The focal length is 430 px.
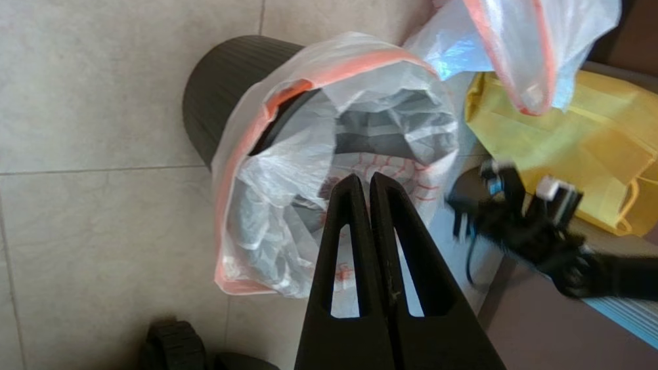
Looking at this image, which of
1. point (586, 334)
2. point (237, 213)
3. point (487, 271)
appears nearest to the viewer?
point (237, 213)

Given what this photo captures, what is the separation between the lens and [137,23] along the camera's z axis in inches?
19.98

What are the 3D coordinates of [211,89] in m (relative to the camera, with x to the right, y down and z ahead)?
(-0.133, -0.107, 0.482)

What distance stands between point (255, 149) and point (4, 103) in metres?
0.333

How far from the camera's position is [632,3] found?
82.4cm

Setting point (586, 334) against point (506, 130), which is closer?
point (506, 130)

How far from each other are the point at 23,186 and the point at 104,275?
168 mm

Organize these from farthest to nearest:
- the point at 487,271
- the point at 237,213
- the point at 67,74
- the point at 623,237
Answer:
the point at 487,271 → the point at 623,237 → the point at 67,74 → the point at 237,213

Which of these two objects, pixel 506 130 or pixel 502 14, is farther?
pixel 506 130

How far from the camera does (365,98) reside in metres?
0.354

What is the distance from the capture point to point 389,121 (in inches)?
18.60

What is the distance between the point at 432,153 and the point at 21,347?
62.1 centimetres

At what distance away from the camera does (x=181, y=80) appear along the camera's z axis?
21.93 inches

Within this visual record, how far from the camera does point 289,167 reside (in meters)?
0.334

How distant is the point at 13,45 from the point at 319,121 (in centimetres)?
35.5

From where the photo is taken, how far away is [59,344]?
616mm

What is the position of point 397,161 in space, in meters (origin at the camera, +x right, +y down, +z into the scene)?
(0.078, -0.027, 0.483)

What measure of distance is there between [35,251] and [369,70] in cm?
49.3

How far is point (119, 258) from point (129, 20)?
12.75 inches

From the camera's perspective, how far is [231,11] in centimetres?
55.6

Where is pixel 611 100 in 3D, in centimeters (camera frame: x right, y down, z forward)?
(43.3, -13.0, 65.1)

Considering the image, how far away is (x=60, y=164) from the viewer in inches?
20.50

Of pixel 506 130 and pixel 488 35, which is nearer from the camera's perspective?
pixel 488 35
